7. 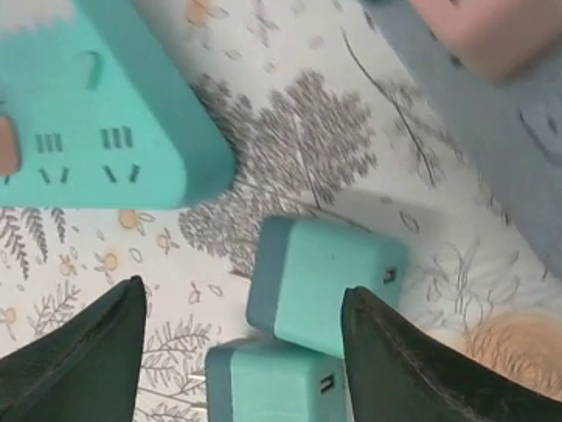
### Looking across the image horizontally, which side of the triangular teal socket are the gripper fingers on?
Right.

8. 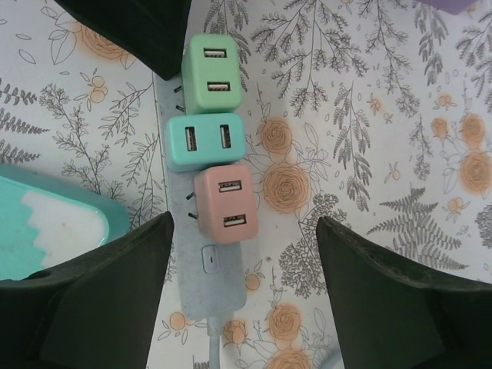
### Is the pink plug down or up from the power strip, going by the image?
Up.

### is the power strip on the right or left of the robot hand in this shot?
Left.

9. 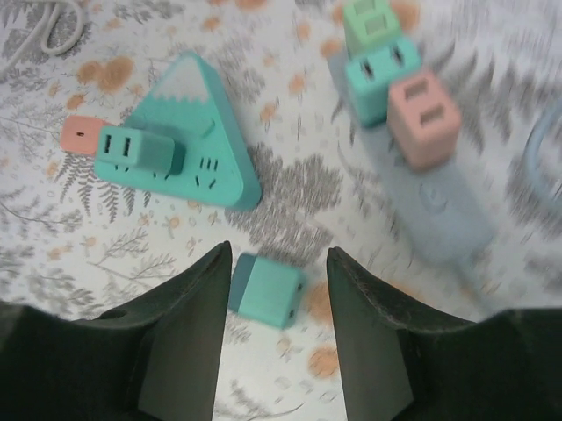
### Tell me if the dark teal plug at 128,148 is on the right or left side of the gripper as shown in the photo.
Left.

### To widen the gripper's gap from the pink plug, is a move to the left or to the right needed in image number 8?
Right.

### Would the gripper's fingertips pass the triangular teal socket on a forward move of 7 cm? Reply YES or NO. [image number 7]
NO.

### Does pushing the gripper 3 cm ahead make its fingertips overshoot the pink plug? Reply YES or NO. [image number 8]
YES.

